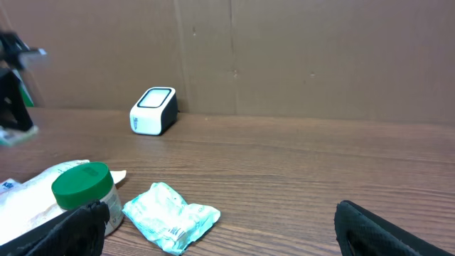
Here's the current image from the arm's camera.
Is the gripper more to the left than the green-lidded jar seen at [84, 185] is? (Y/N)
N
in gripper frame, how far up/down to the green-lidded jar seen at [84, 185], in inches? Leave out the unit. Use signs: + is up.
-4.3
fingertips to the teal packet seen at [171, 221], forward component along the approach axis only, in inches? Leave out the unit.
5.8
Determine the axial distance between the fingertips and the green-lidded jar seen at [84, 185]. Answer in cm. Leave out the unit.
15.1
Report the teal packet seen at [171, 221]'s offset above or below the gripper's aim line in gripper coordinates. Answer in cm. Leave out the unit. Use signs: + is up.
-16.2
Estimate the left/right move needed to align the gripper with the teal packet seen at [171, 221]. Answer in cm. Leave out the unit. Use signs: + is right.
-7.0
